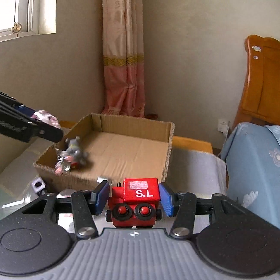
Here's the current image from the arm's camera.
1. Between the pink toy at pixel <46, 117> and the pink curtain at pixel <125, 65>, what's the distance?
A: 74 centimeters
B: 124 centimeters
A
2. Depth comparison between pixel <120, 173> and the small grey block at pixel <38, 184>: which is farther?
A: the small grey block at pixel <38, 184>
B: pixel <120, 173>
B
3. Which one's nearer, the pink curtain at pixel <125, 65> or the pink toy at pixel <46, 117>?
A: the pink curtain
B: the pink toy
B
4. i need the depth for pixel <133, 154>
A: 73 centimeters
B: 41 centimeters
B
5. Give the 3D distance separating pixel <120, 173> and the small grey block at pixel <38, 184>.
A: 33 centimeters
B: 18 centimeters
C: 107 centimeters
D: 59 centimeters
B
